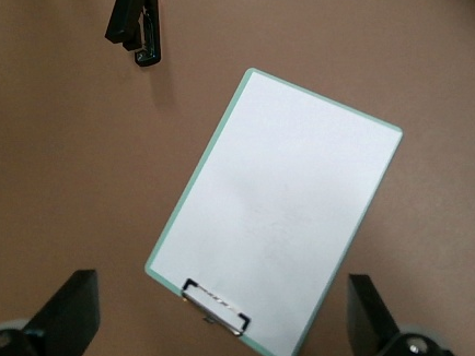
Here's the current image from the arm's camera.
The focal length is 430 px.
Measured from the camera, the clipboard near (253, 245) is 20.5 inches away.
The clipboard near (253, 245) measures 8.7 inches across.
